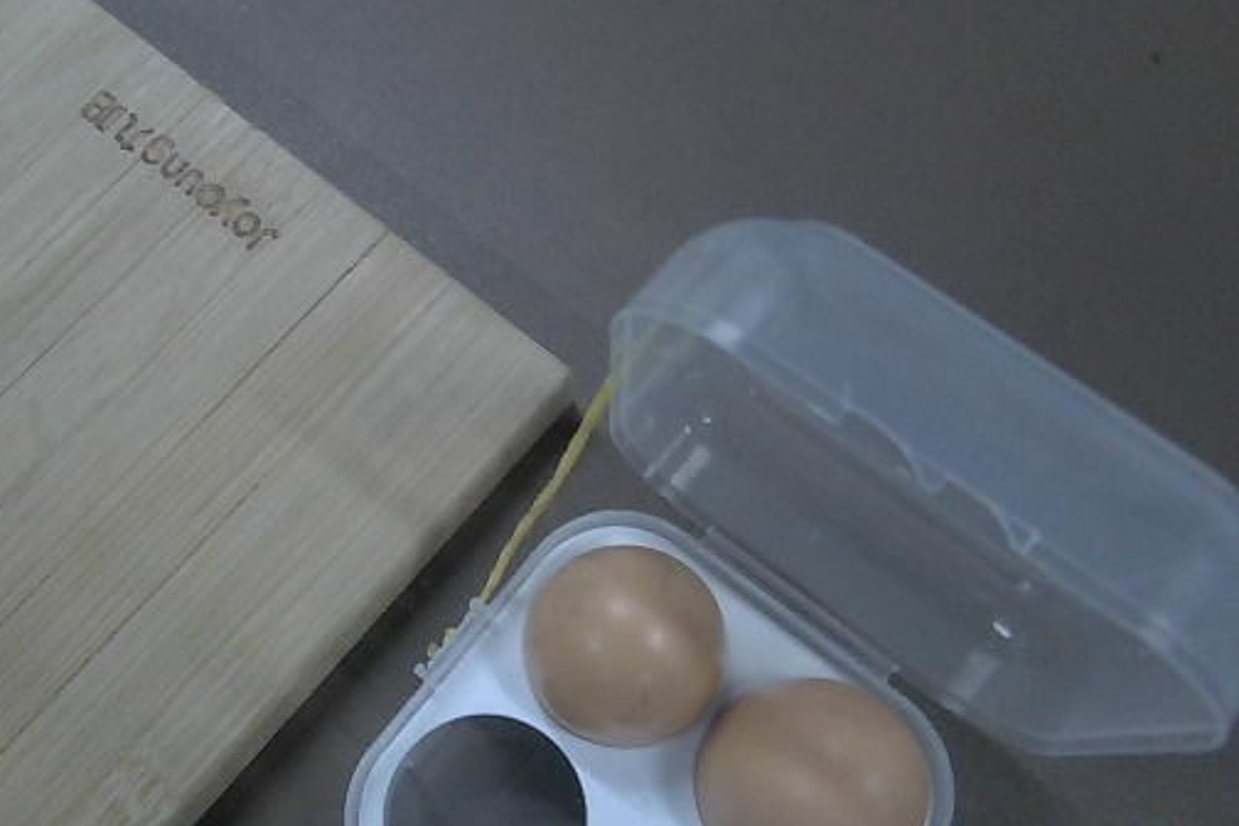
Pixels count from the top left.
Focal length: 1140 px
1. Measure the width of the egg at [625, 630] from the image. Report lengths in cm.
4.1 cm or so.
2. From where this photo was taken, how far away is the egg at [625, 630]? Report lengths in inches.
Roughly 9.0 in from the viewpoint.
